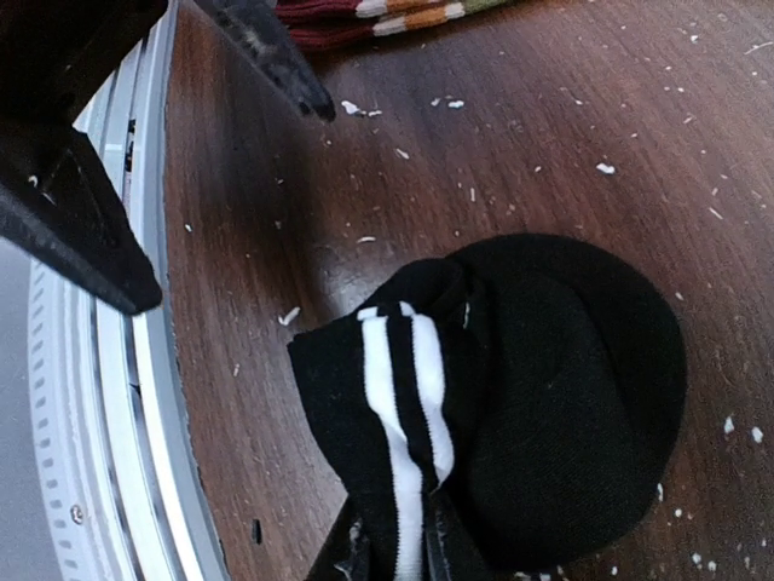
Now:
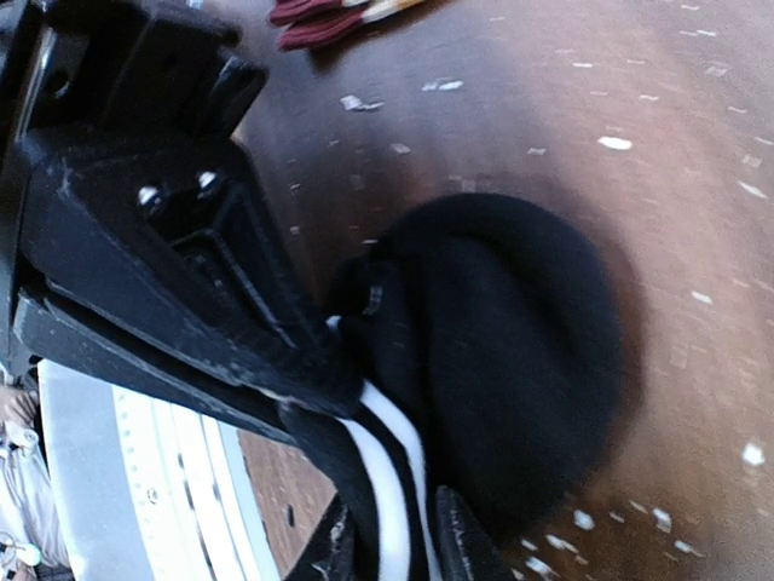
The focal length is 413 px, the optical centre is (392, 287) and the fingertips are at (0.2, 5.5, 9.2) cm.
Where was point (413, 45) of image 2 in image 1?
[416, 64]
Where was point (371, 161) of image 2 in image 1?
[369, 163]
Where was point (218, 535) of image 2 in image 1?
[158, 558]
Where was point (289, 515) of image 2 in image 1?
[256, 530]
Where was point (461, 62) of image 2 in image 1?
[465, 84]
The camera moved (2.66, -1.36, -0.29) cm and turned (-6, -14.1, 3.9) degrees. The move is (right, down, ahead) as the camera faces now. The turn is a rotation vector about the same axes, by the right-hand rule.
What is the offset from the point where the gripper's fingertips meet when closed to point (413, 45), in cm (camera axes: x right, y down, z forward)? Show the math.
Match in image 1: (416, 64)
Lens distortion: large, but it mostly cancels out here
Corrected for the turn = (416, 64) rotated by (6, 14.1, -3.9) degrees = (508, -12)
Parallax in x = 508 - 413 = 95 px
Pixels from centre = 508 - 392 = 116 px
Depth = (focal length * move right - pixels from centre * move ahead) / parallax = (413 * 2.66 - 116 * (-0.29)) / 95 = (1098.58 - (-33.64)) / 95 = 1132.22 / 95 = 11.9 cm
Right of the camera: about 0.7 cm
Down from the camera: about -7.9 cm
From the fingertips = (right, down, depth) - fingertips = (0.7, -7.9, 11.9) - (0.2, 5.5, 9.2) = (0.5, -13.4, 2.7) cm
Between the fingers? no
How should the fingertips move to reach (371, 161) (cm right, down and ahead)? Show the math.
Match in image 1: (369, 163)
Lens distortion: small
Corrected for the turn = (369, 163) rotated by (6, 14.1, -3.9) degrees = (462, 110)
Parallax in x = 462 - 371 = 91 px
Pixels from centre = 462 - 392 = 70 px
Depth = (focal length * move right - pixels from centre * move ahead) / parallax = (413 * 2.66 - 70 * (-0.29)) / 91 = (1098.58 - (-20.3)) / 91 = 1118.88 / 91 = 12.3 cm
Right of the camera = (x - centre x) * depth / focal length = (371 - 392) * 12.3 / 413 = -0.6 cm
Down from the camera = (y - centre y) * depth / focal length = (161 - 287) * 12.3 / 413 = -3.8 cm
From the fingertips = (right, down, depth) - fingertips = (-0.6, -3.8, 12.3) - (0.2, 5.5, 9.2) = (-0.8, -9.3, 3.1) cm
Between the fingers? no
